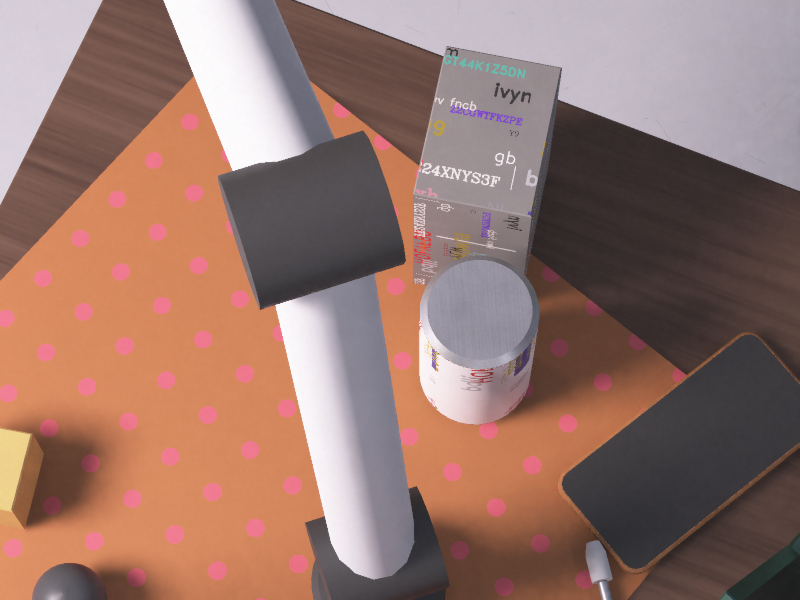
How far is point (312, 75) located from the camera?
1.51 m

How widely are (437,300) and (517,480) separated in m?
0.15

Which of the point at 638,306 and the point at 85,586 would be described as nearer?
the point at 85,586

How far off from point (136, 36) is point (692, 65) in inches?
36.15

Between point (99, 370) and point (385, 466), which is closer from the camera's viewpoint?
point (385, 466)

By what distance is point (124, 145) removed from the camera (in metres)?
1.50

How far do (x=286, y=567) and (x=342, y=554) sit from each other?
146 mm

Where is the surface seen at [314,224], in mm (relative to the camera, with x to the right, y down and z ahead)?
(-35, -31, 978)

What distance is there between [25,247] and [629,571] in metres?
0.41

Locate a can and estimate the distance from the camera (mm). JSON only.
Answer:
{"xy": [477, 339], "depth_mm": 1325}

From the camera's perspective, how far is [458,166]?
4.350ft

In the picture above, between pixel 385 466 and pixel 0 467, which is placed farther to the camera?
pixel 0 467

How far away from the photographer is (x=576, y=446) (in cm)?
143.1

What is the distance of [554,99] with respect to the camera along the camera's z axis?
1338 millimetres

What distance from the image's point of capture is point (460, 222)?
134.7 centimetres

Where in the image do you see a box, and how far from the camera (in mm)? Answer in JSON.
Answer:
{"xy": [483, 161], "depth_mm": 1327}

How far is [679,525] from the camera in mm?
1408

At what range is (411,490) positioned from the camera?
130.6 cm

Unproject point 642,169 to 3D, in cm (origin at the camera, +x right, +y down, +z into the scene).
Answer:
(14.9, -8.0, 148.8)
